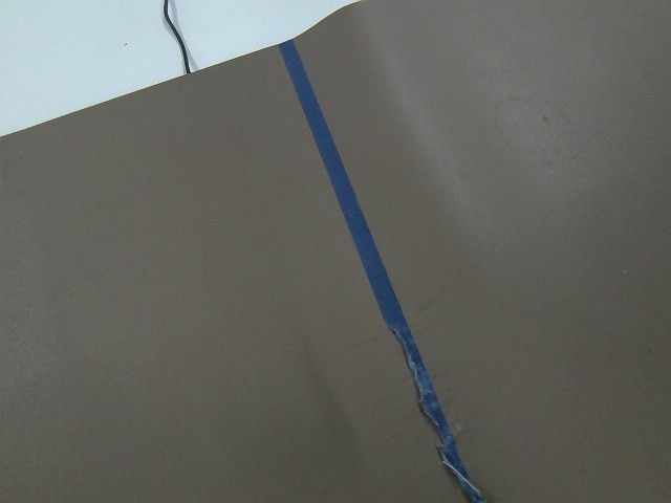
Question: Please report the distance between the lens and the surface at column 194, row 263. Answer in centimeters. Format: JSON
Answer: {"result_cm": 27.1}

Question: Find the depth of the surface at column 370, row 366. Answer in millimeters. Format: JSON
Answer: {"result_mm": 239}

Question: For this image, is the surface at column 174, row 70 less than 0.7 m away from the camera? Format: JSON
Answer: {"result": true}

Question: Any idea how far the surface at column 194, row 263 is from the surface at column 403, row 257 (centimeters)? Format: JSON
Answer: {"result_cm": 11.5}

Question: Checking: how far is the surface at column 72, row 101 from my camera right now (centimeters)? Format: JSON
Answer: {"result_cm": 45.4}

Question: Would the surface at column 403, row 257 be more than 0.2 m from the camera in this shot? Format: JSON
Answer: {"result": true}

